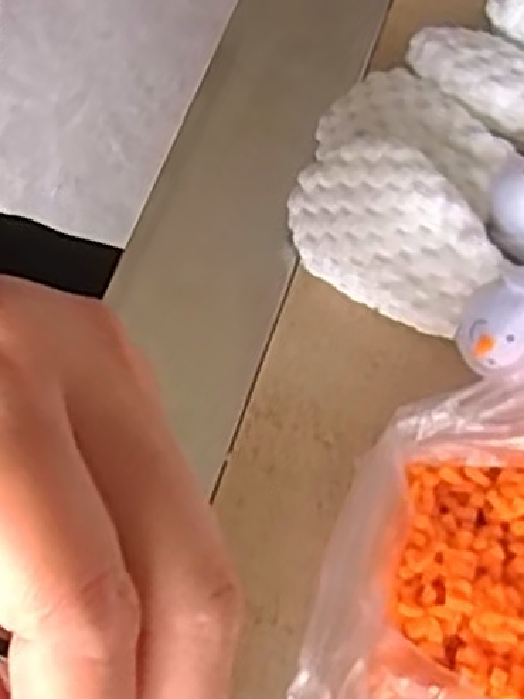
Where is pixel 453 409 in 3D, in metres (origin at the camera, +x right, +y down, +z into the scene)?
(0.044, 0.013, 0.239)

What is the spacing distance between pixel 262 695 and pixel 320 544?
3.8 cm

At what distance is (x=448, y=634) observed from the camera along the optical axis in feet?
0.787

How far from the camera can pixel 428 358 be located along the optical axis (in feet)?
0.912

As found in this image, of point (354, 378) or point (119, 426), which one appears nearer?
point (119, 426)

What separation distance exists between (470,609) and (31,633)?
0.130 m

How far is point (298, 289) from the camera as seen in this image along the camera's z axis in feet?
0.933

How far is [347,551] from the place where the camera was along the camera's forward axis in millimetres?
231

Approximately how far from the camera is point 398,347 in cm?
28.0

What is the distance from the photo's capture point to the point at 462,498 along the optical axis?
255mm

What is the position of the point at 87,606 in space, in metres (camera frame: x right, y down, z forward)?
(-0.023, 0.033, 0.131)

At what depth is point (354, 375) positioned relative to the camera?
276mm

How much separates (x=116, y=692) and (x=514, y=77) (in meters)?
0.207

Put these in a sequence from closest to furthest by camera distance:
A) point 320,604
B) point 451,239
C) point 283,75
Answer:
1. point 320,604
2. point 451,239
3. point 283,75

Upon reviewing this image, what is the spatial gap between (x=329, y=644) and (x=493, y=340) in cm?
8.4

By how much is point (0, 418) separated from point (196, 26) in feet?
3.885

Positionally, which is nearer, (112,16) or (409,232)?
(409,232)

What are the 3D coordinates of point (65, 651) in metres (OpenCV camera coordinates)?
(-0.026, 0.039, 0.130)

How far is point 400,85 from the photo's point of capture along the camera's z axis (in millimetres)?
286

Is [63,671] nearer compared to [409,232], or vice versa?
[63,671]

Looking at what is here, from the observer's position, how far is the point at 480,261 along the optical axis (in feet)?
0.855

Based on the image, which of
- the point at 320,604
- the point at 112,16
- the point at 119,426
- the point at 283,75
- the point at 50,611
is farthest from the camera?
the point at 112,16
